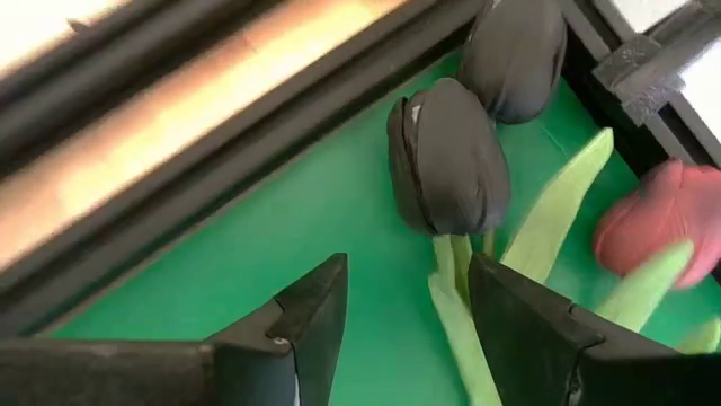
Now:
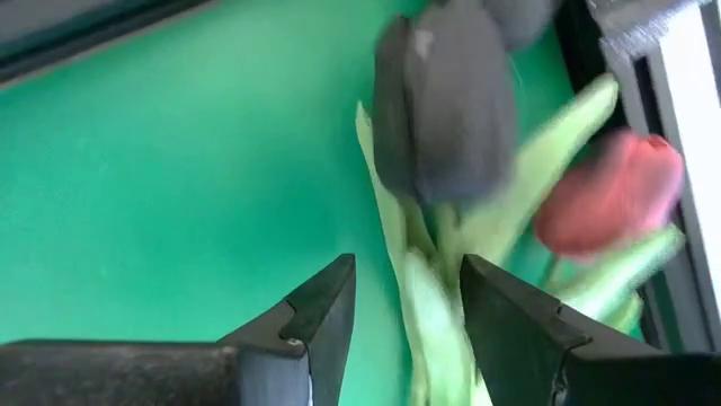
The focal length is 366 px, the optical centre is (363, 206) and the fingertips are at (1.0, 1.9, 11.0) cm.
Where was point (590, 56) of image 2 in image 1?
[620, 119]
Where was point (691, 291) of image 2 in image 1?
out of view
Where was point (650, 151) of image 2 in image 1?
[699, 176]
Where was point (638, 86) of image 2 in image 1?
[671, 131]
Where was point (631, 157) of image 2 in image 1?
[678, 183]
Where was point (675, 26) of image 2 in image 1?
[689, 75]
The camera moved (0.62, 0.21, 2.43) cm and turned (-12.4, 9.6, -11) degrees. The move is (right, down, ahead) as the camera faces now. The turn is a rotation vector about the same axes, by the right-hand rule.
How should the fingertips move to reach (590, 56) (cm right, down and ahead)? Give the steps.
Match in image 1: (620, 119)
Lens distortion: small
Corrected for the turn = (620, 119) rotated by (12.4, -9.6, 11) degrees = (568, 88)
Disparity in y = 88 - 56 = 32 px
Pixels from centre = 88 - 206 = -118 px
Depth = (focal length * move down - pixels from centre * move ahead) / disparity = (366 * 0.21 - (-118) * 2.43) / 32 = (76.86 - (-286.74)) / 32 = 363.6 / 32 = 11.4 cm
Right of the camera = (x - centre x) * depth / focal length = (590 - 363) * 11.4 / 366 = 7.1 cm
Down from the camera = (y - centre y) * depth / focal length = (56 - 206) * 11.4 / 366 = -4.7 cm
From the fingertips = (right, down, depth) - fingertips = (7.1, -4.7, 11.4) - (1.0, 1.9, 11.0) = (6.1, -6.6, 0.4) cm
Would closing now pinch that exact spot? no
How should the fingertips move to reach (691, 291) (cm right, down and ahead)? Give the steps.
Match in image 1: out of view, so can't triangulate
Depth: about 14.1 cm
Right of the camera: about 12.8 cm
Down from the camera: about 3.3 cm
From the fingertips = (right, down, depth) - fingertips = (12.8, 3.3, 14.1) - (1.0, 1.9, 11.0) = (11.8, 1.4, 3.1) cm
Would closing now pinch that exact spot? no
